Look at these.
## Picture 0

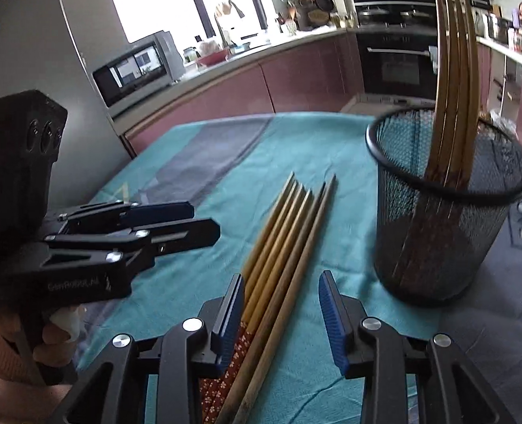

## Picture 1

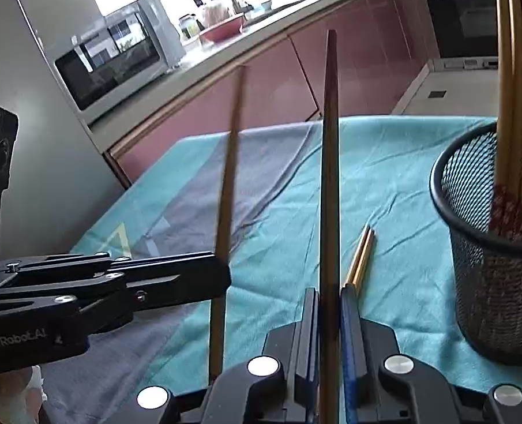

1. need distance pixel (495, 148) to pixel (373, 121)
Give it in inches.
Taking depth into account, pixel (495, 148) and pixel (373, 121) are 8.9 inches apart.
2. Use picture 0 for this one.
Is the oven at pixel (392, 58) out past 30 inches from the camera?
Yes
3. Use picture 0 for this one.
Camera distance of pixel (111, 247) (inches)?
Looking through the camera, pixel (111, 247) is about 4.0 inches away.
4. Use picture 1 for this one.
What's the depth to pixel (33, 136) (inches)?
The depth at pixel (33, 136) is 20.9 inches.
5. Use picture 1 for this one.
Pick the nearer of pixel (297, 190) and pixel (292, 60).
The nearer to the camera, of pixel (297, 190) and pixel (292, 60), is pixel (297, 190).
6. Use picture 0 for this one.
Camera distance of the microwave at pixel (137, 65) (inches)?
In camera coordinates, the microwave at pixel (137, 65) has a depth of 28.4 inches.
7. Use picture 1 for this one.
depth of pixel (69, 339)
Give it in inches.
The depth at pixel (69, 339) is 3.9 inches.
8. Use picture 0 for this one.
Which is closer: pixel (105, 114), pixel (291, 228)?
In the comparison between pixel (105, 114) and pixel (291, 228), the closer to the camera is pixel (291, 228).
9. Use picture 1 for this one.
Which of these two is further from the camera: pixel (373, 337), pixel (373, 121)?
Checking pixel (373, 337) against pixel (373, 121), the farther from the camera turns out to be pixel (373, 121).
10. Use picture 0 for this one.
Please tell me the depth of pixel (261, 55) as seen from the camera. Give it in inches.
The picture puts pixel (261, 55) at a depth of 39.3 inches.
